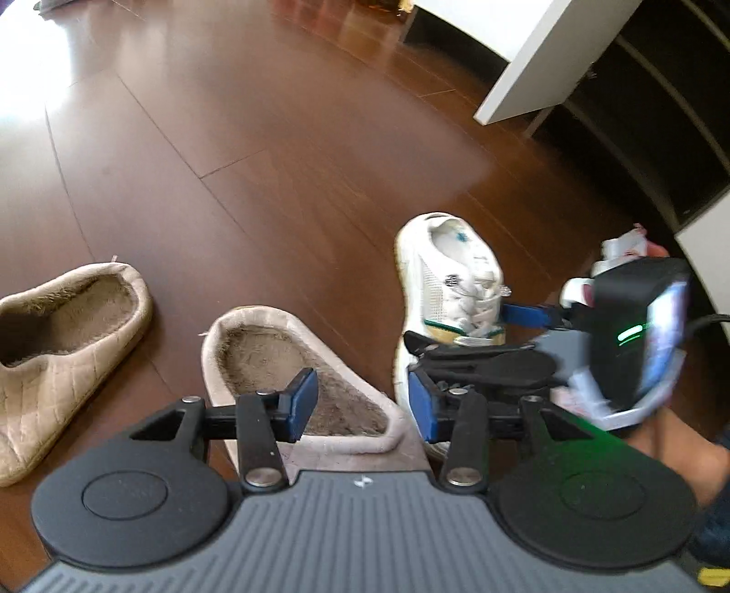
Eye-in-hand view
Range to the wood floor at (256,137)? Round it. 0.35 m
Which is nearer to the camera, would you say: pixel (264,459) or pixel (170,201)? pixel (264,459)
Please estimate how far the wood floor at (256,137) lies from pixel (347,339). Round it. 0.26 m
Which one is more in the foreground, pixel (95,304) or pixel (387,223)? pixel (95,304)
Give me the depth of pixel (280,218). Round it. 0.31 m
